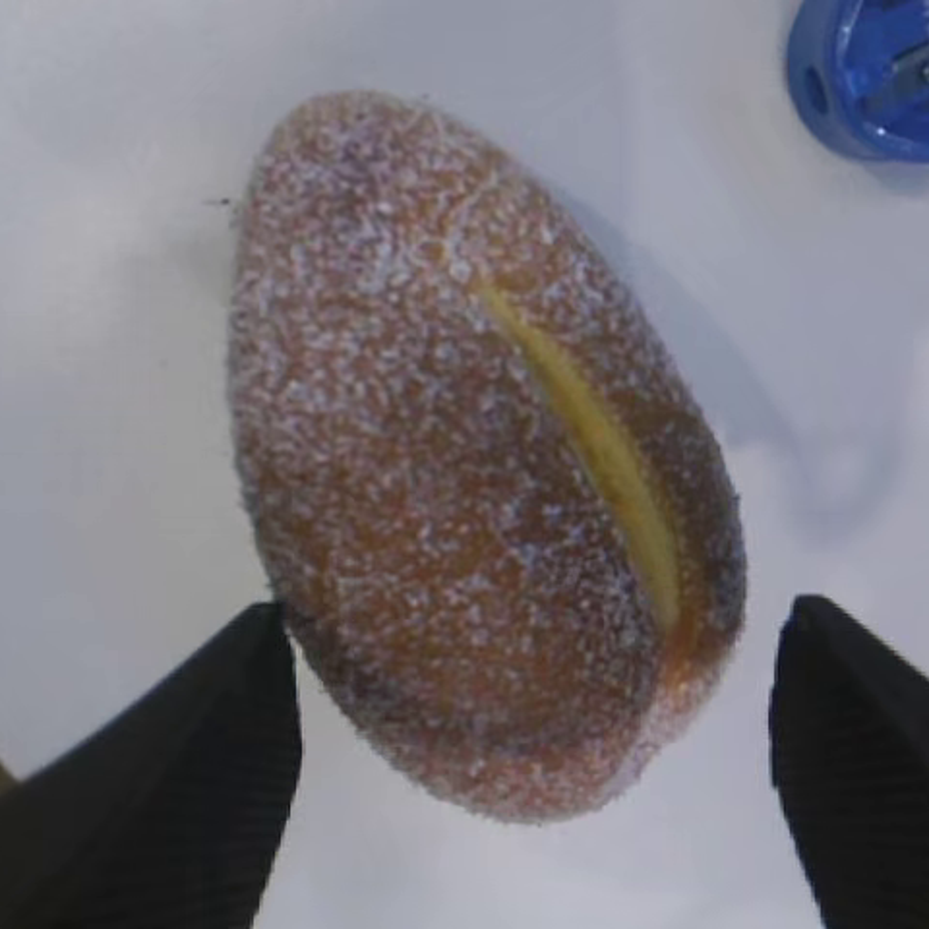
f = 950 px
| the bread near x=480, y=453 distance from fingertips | 0.025 m |
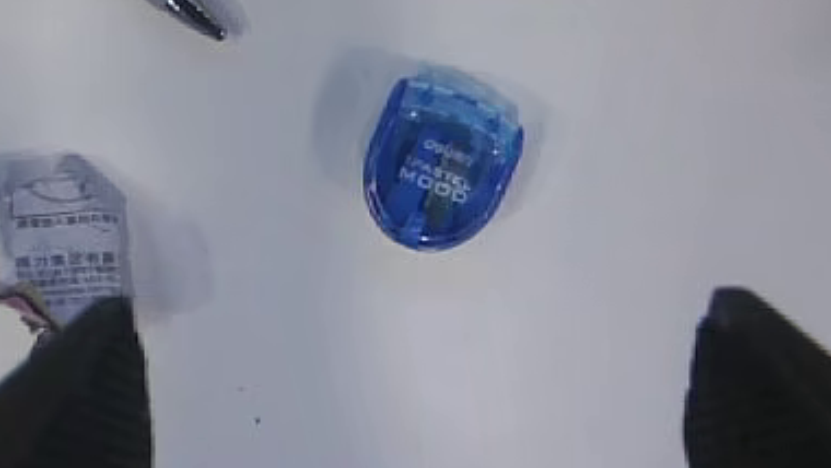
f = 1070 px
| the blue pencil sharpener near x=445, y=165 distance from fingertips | 0.146 m |
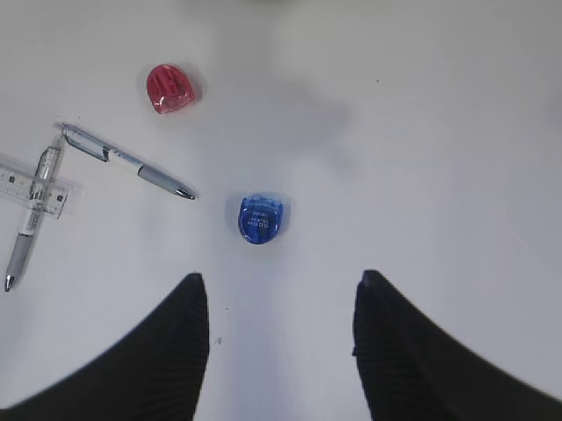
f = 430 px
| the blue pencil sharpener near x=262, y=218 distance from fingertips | 0.250 m |
